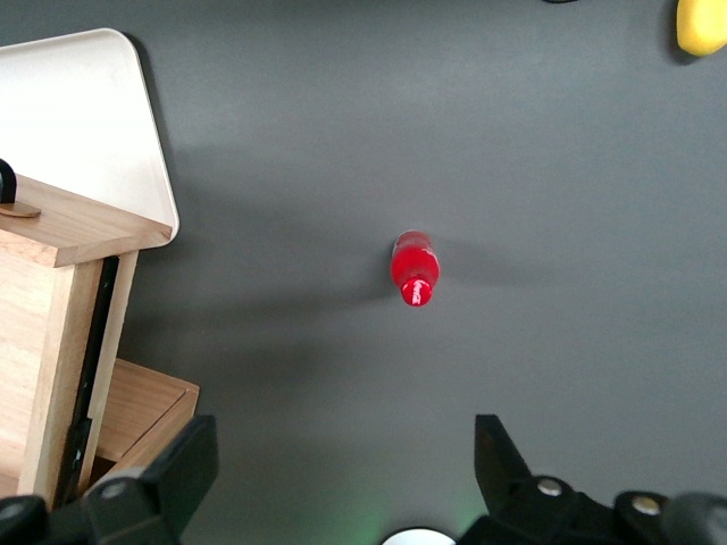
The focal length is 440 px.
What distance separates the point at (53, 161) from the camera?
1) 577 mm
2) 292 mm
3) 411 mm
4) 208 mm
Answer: 1
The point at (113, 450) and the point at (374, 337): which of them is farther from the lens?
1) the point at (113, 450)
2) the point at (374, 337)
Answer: 2
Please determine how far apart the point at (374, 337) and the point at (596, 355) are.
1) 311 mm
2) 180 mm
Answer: 1
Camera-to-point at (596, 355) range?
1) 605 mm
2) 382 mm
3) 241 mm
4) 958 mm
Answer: 1
